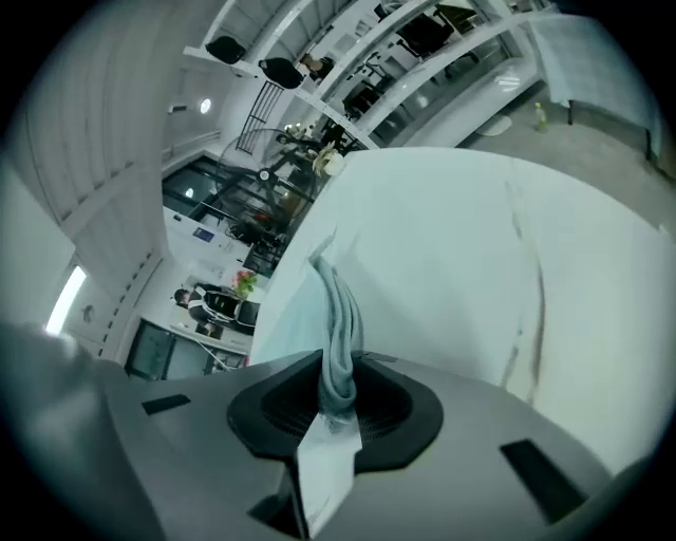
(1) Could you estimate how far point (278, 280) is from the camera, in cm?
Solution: 52.1
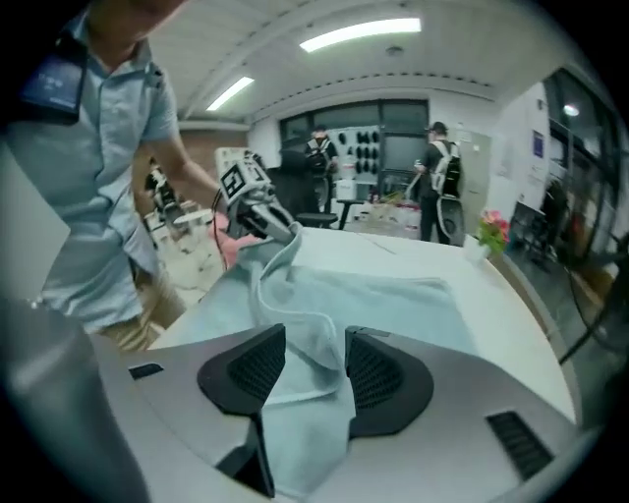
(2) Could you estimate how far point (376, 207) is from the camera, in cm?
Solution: 260.3
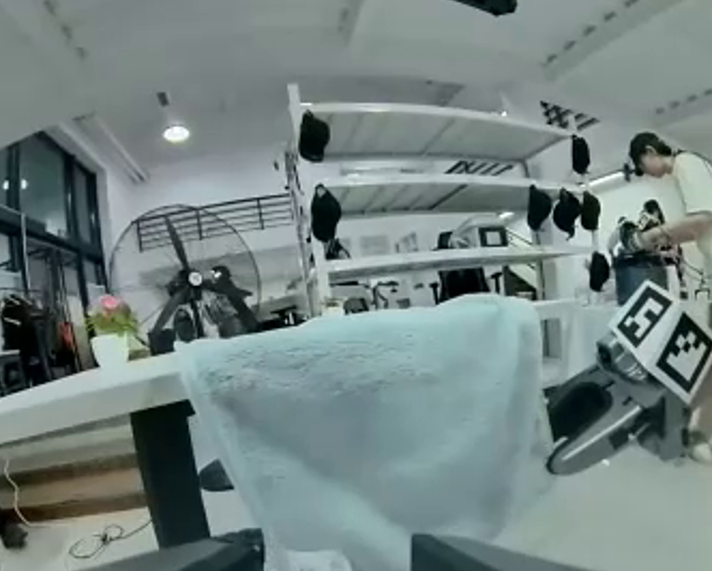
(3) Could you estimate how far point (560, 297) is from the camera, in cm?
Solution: 251.3
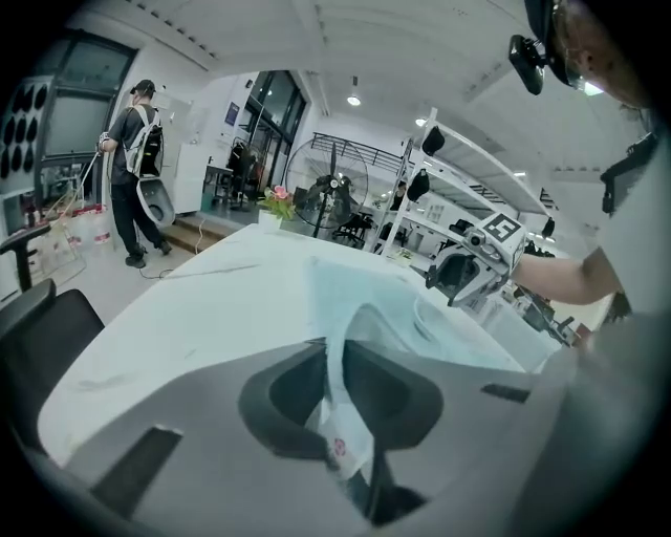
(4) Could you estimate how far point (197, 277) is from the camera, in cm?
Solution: 20.7
